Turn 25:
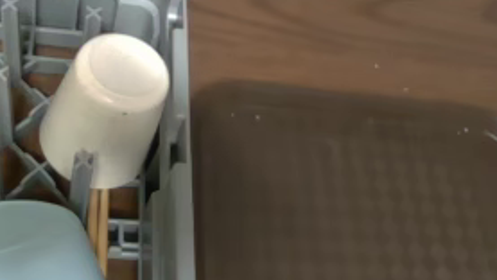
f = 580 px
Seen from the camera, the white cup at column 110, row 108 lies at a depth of 321 mm.
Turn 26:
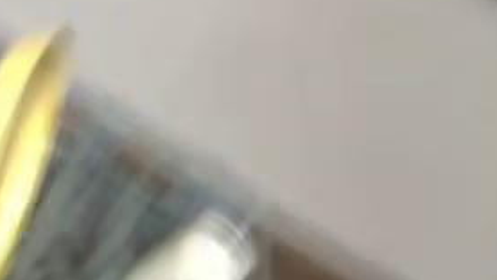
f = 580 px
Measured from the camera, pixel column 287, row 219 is 767 mm away.
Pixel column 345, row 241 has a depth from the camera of 792 mm.
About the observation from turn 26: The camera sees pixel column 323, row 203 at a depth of 760 mm.
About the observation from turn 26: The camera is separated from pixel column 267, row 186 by 742 mm.
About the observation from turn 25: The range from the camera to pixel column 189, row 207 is 311 mm.
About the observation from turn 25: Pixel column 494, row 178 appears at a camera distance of 516 mm.
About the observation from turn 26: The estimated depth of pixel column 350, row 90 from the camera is 688 mm.
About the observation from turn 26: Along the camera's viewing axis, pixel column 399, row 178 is 749 mm out.
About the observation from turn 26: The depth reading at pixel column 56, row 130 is 492 mm.
